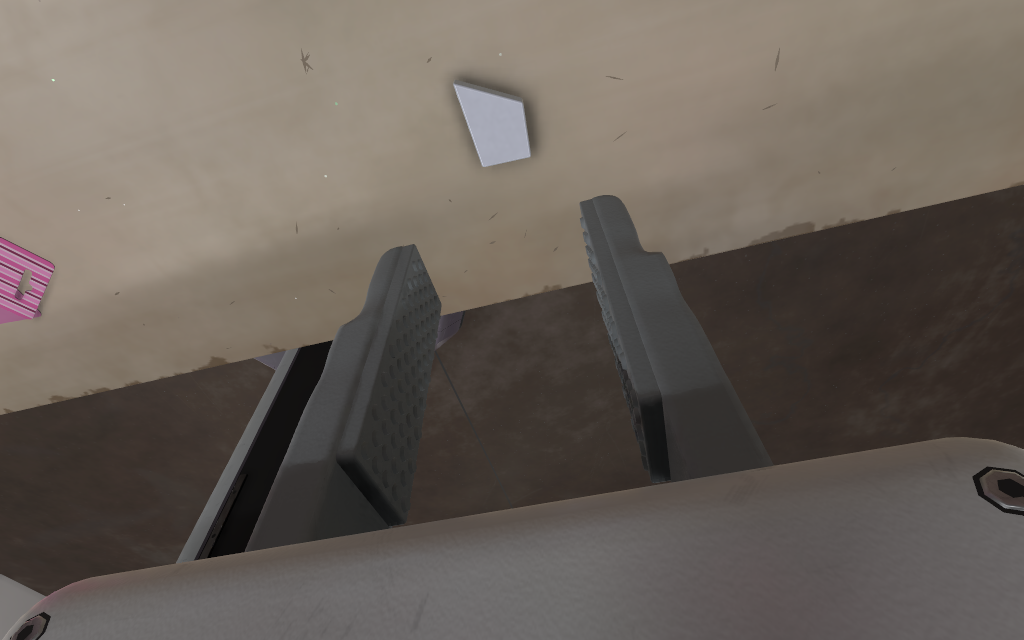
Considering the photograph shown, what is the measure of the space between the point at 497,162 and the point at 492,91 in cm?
3.0

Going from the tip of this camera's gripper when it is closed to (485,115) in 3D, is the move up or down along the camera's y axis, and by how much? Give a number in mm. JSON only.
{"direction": "up", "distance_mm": 64}

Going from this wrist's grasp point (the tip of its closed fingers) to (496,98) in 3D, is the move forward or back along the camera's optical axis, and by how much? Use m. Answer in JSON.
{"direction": "forward", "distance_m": 0.062}

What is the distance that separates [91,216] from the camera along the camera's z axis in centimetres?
24.5

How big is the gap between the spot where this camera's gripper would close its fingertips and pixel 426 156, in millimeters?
107

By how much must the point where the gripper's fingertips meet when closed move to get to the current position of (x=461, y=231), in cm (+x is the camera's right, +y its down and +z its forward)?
(-2.4, -2.2, 10.9)

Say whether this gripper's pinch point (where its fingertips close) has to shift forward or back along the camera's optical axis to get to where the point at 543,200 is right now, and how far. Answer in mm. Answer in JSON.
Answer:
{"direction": "forward", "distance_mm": 99}

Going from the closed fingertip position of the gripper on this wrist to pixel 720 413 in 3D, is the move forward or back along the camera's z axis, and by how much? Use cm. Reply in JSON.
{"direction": "back", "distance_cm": 7.9}

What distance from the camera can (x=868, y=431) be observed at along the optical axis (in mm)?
1553

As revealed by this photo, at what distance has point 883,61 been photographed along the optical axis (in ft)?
0.679

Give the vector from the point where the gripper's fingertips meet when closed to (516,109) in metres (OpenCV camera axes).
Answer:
(0.004, -0.066, 0.065)

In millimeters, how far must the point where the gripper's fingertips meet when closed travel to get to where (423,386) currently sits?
54

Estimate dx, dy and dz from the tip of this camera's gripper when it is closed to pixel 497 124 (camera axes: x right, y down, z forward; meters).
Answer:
(-0.004, -0.061, 0.068)

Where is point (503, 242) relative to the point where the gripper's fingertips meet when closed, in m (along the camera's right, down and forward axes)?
(-0.003, -0.017, 0.114)

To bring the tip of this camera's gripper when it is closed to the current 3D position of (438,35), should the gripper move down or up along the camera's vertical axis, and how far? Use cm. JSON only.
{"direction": "up", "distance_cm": 9.2}

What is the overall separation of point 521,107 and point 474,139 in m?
0.025

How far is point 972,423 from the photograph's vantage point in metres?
1.537

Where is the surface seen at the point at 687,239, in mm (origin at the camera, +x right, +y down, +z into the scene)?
(93, -43, 259)

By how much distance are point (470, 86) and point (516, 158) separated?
0.036 metres

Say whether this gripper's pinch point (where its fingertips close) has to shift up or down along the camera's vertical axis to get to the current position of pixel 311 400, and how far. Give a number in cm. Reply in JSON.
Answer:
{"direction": "down", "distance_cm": 3.9}
